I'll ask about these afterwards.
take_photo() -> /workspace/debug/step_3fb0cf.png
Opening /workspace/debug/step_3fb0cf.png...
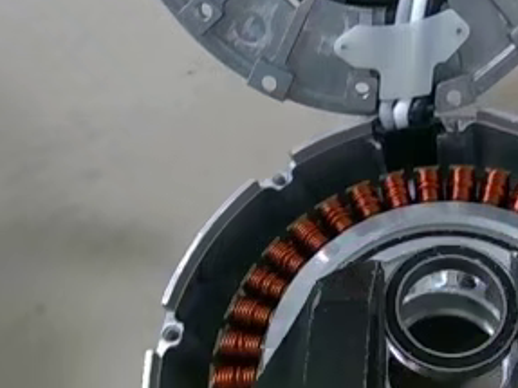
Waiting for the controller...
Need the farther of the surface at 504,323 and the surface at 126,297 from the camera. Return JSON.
{"value": "surface at 126,297"}
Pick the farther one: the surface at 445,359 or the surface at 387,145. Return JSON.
{"value": "surface at 387,145"}
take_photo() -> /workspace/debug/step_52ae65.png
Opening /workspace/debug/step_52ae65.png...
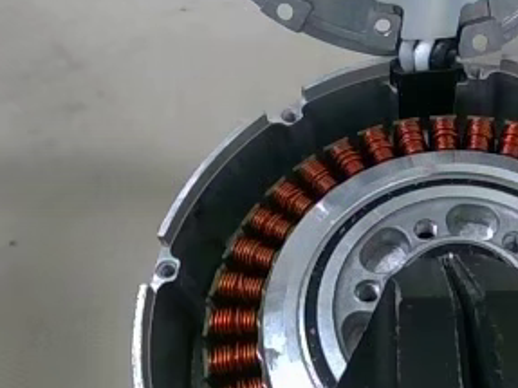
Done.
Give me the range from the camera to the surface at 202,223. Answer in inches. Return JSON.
{"value_in": 4.7}
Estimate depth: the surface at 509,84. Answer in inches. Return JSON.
{"value_in": 4.7}
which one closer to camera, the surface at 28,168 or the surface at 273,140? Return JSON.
{"value": "surface at 273,140"}
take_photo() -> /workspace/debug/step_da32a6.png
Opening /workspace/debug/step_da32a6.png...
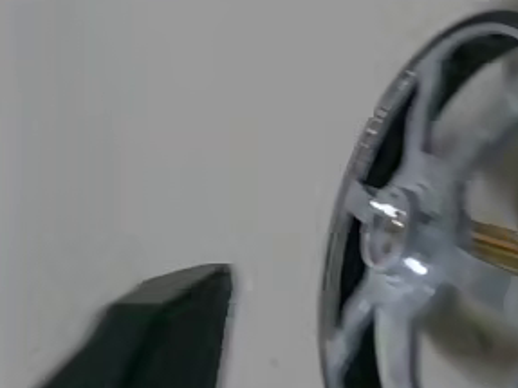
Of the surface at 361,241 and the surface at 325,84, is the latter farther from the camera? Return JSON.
{"value": true}
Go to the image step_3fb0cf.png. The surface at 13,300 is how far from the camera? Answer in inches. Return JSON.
{"value_in": 6.4}
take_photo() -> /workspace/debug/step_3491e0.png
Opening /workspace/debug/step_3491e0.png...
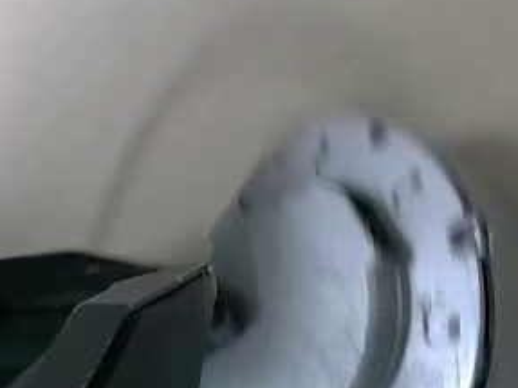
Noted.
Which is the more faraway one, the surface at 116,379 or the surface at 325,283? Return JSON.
{"value": "surface at 325,283"}
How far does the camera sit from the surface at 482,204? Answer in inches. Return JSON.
{"value_in": 5.0}
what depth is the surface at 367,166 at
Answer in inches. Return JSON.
{"value_in": 5.6}
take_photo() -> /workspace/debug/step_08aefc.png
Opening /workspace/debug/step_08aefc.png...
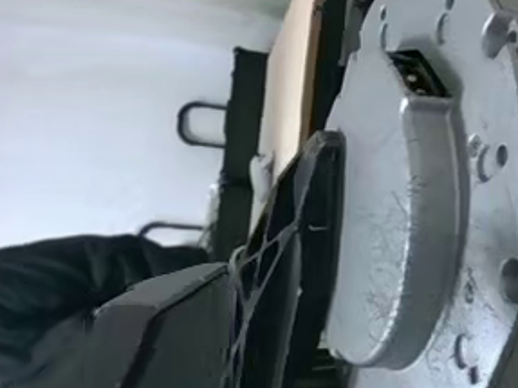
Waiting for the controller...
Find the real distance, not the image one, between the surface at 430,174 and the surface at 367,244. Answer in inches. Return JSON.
{"value_in": 0.9}
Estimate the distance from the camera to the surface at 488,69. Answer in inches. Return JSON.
{"value_in": 3.6}
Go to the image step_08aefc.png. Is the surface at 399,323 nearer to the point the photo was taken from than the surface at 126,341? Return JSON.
{"value": false}
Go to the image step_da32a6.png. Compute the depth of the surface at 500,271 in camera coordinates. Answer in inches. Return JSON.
{"value_in": 4.3}
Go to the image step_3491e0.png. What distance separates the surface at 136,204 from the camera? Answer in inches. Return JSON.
{"value_in": 10.8}
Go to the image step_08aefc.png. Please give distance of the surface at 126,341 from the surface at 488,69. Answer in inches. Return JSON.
{"value_in": 2.2}
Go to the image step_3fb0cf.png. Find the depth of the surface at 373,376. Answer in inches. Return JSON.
{"value_in": 2.8}
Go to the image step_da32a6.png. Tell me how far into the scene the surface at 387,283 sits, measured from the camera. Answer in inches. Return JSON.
{"value_in": 5.1}
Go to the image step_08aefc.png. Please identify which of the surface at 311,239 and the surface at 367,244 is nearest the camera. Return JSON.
{"value": "surface at 367,244"}
